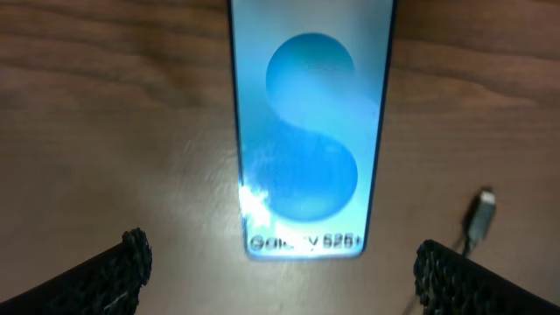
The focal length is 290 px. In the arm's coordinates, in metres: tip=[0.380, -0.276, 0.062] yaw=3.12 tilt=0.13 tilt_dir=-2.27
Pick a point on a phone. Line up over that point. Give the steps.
Phone: pixel (311, 44)
Where the gripper would land: (270, 180)
Offset right in the image ≈ 0.018 m
Offset up in the image ≈ 0.068 m
Image right, in the arm's axes = (cos(yaw), sin(yaw)) = (cos(3.12), sin(3.12)) = (-1.000, 0.022)
Image up, in the arm's axes = (-sin(yaw), cos(yaw)) = (-0.022, -1.000)
Move = offset right × image right + offset up × image up = 0.018 × (-1.000, 0.022) + 0.068 × (-0.022, -1.000) = (-0.019, -0.068) m
Target = tip + move = (0.380, -0.276) + (-0.019, -0.068) = (0.361, -0.344) m
Length of the move = √((-0.019)² + (-0.068)²) = 0.071 m
Lined up to begin with (within 0.02 m)? 0.071 ≥ 0.02, so no
